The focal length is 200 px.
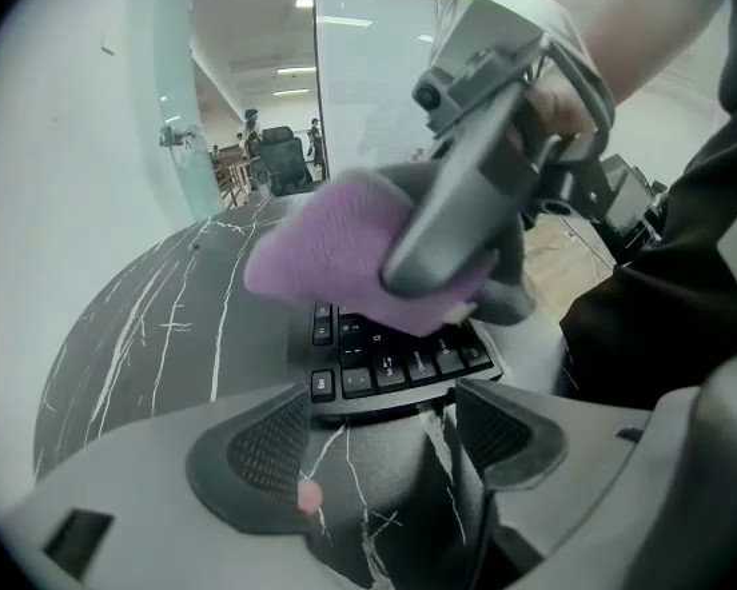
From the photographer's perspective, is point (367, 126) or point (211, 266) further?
point (367, 126)

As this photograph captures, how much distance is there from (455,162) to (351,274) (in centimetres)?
7.7

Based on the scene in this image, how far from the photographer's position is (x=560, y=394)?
10.1 centimetres

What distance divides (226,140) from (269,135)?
8.172ft

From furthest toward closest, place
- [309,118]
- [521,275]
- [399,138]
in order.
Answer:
[309,118]
[399,138]
[521,275]

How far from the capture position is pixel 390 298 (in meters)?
0.109

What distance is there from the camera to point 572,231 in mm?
1928

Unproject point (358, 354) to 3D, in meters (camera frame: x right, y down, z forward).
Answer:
(-0.007, 0.037, 0.124)

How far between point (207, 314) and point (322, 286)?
17.4cm

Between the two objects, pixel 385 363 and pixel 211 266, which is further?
pixel 211 266

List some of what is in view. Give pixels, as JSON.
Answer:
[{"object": "glass partition", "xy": [249, 84]}]

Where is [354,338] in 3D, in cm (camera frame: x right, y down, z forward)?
(-1.0, 2.9, 13.3)

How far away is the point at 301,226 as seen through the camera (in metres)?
0.098

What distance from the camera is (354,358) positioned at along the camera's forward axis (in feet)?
0.400

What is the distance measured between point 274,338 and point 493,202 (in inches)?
7.18

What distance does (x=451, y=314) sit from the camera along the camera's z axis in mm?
113

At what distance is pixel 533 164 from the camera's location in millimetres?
71

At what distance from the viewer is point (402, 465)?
0.092 meters
